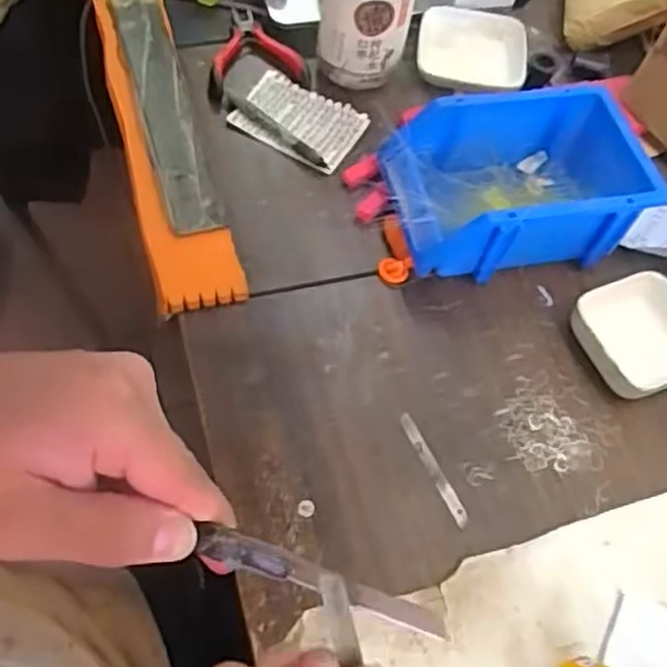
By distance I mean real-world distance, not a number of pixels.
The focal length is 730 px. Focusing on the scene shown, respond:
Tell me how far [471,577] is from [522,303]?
0.21 metres

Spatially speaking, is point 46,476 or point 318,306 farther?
point 318,306

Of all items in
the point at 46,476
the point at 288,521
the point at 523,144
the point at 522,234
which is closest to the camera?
the point at 46,476

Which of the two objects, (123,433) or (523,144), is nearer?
(123,433)

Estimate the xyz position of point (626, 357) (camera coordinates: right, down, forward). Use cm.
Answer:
(20.4, 1.7, 51.4)

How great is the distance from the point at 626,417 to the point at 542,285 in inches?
4.57

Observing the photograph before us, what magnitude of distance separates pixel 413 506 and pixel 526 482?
7.9 centimetres

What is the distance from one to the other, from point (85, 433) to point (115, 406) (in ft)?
0.04

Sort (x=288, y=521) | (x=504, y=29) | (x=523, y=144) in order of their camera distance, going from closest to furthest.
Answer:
(x=288, y=521)
(x=523, y=144)
(x=504, y=29)

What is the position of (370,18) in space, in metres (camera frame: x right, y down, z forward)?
(0.030, -0.256, 0.586)

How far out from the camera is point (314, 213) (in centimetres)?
57.7

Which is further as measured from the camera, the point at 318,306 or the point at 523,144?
the point at 523,144

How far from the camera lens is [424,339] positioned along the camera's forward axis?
533mm

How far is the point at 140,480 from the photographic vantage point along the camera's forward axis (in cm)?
26.3

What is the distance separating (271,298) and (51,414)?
0.968 ft

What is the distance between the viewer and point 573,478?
0.49m

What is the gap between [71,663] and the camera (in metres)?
0.38

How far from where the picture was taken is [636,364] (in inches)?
20.20

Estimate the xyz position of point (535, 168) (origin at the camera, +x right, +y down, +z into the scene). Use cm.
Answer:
(17.3, -14.2, 62.6)

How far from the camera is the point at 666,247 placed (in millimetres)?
576

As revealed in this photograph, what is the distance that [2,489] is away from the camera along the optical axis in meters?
0.25

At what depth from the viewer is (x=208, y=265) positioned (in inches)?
20.65

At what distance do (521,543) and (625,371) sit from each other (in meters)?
0.14
